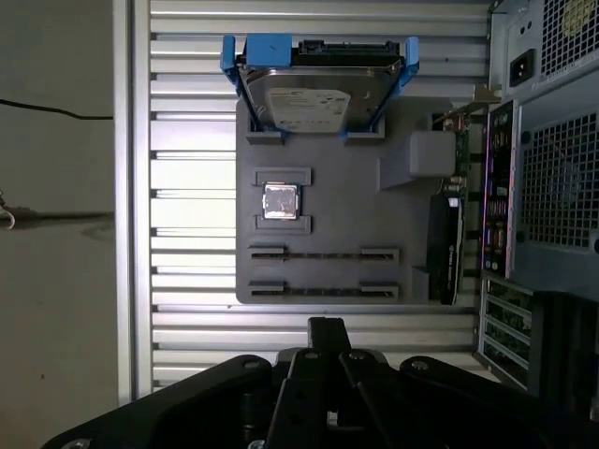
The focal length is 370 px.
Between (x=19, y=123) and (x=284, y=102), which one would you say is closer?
(x=284, y=102)

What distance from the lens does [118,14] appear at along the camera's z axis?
36.5cm

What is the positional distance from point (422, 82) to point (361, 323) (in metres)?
0.253

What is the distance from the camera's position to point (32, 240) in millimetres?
1189

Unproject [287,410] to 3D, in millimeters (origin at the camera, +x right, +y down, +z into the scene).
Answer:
(-3, 40, 81)

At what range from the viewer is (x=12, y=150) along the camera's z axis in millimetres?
1168

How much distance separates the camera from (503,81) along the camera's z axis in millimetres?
356

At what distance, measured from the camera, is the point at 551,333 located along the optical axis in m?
0.242

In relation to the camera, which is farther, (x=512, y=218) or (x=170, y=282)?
(x=170, y=282)

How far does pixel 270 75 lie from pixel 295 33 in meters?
0.177

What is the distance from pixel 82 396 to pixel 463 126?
4.622 feet

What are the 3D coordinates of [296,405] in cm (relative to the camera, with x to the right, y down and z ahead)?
(-0.1, 4.0, 8.3)

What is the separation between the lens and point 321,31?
1.210 feet

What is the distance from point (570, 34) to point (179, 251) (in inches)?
15.06

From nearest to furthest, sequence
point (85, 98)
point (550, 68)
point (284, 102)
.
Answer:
point (284, 102) → point (550, 68) → point (85, 98)

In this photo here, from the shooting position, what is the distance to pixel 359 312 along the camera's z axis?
38.3cm

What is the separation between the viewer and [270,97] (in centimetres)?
26.3

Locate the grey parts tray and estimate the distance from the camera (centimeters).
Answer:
(411, 230), 36.9 centimeters
